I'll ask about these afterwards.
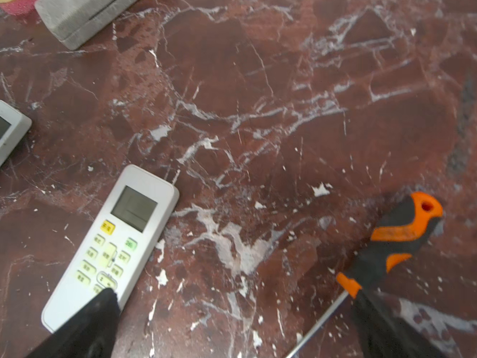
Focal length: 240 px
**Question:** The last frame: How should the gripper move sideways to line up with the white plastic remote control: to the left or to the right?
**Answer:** Left.

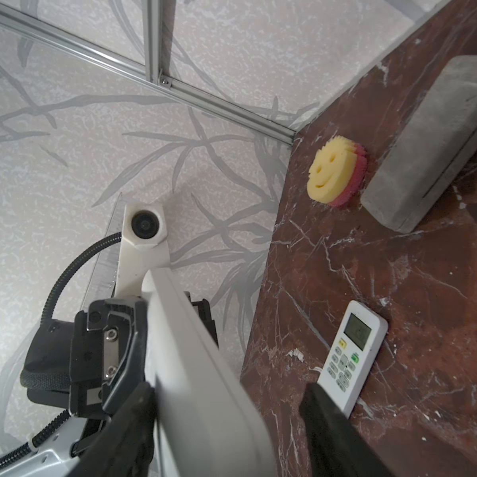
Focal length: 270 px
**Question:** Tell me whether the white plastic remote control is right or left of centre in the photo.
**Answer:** Right.

